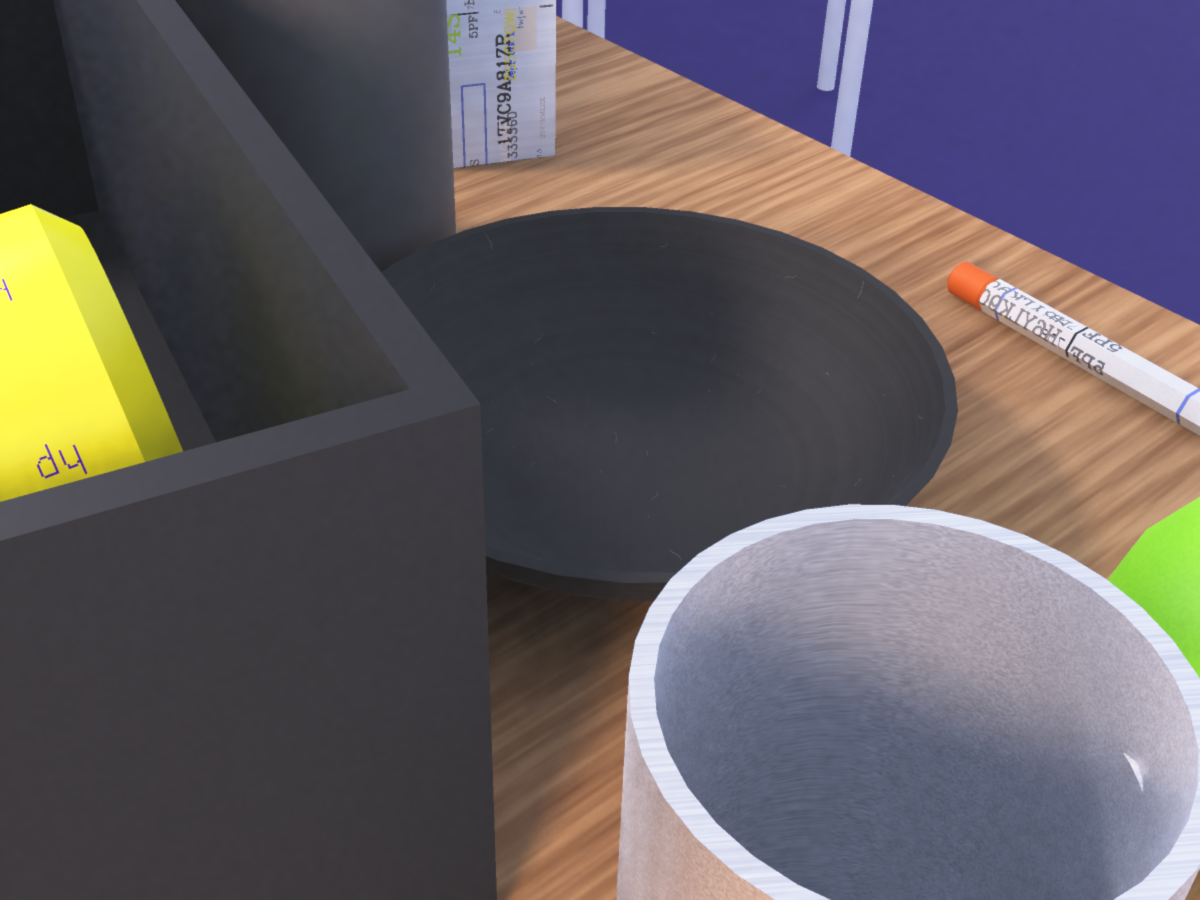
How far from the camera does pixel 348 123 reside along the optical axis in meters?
0.36

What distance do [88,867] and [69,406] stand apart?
2.64 inches

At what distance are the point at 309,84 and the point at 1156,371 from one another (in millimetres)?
238

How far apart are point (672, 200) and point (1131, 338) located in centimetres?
15.4

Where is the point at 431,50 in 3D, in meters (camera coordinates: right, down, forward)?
(-0.044, -0.105, 0.375)

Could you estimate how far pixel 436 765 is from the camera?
0.23 metres

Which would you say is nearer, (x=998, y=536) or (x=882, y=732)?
(x=998, y=536)

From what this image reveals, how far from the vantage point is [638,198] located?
1.586 feet

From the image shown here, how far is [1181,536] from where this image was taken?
269 mm

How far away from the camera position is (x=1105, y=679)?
18.7cm

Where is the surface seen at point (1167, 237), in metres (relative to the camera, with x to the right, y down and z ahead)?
(0.789, -0.295, 1.990)

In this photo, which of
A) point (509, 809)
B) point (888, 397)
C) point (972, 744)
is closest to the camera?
point (972, 744)

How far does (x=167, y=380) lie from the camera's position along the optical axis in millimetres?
391

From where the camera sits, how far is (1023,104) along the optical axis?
7.597 ft

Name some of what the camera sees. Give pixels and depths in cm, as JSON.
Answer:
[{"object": "bowl", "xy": [672, 386], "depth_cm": 39.3}]

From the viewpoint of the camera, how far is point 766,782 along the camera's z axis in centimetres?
22.6

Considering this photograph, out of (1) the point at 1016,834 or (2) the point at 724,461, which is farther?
(2) the point at 724,461

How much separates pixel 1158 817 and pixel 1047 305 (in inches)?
10.45
